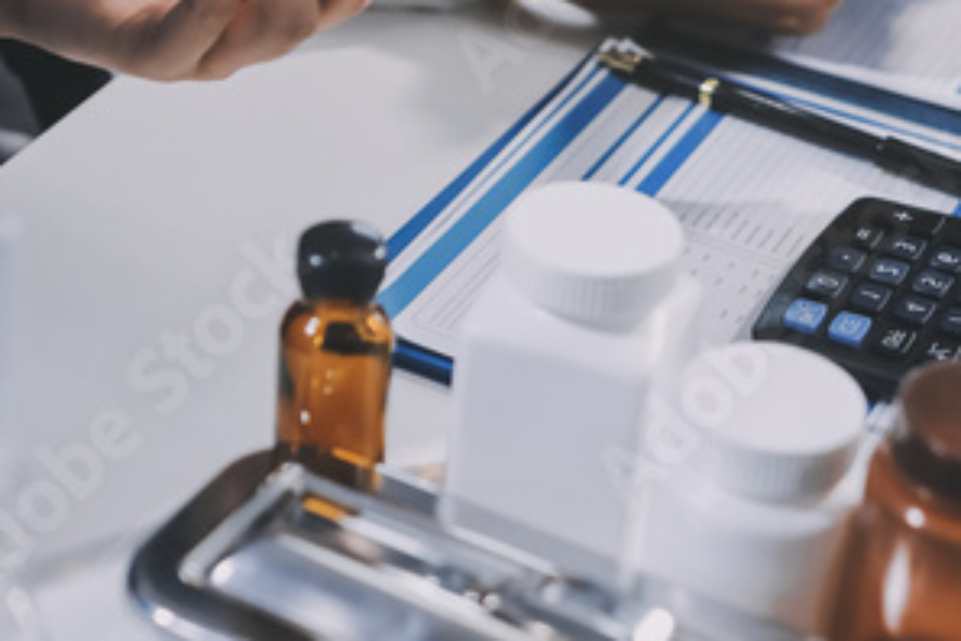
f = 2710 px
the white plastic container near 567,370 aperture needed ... 53mm.
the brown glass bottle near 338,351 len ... 62mm.
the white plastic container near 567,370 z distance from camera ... 680mm.
